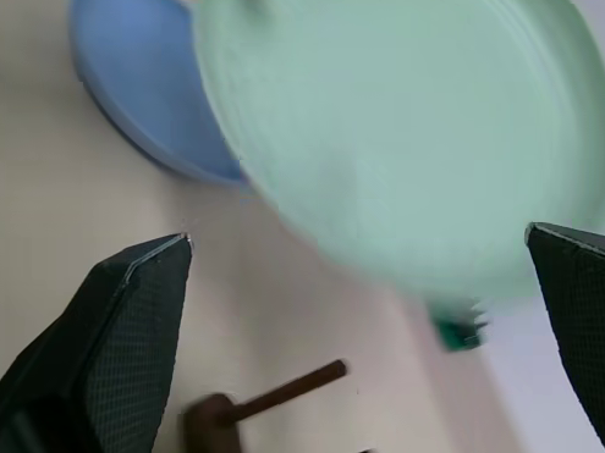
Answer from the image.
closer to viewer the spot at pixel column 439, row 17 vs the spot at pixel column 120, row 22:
spot at pixel column 439, row 17
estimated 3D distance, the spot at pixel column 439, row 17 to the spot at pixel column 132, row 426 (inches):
8.6
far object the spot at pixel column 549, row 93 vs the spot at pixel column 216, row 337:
spot at pixel column 216, row 337
